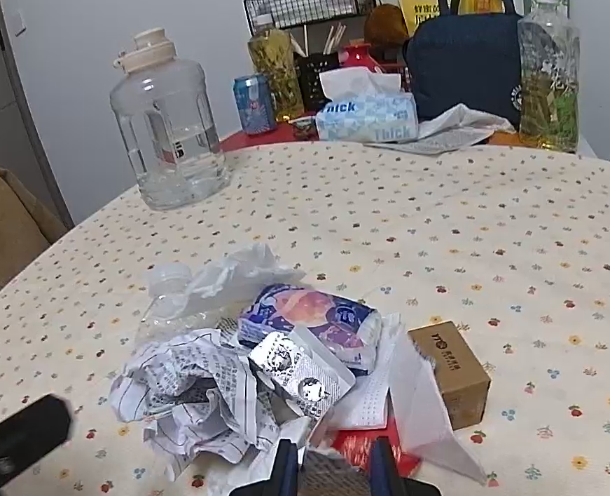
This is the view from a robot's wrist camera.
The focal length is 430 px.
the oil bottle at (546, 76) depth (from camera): 46.5 centimeters
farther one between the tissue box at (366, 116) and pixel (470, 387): the tissue box at (366, 116)
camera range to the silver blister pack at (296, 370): 17.3 centimeters
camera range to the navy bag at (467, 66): 57.7 centimeters
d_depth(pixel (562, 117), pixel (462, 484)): 32.4 centimeters
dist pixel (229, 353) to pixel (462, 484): 11.7 centimeters
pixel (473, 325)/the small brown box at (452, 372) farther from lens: pixel (473, 325)
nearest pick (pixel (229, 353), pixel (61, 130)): pixel (229, 353)
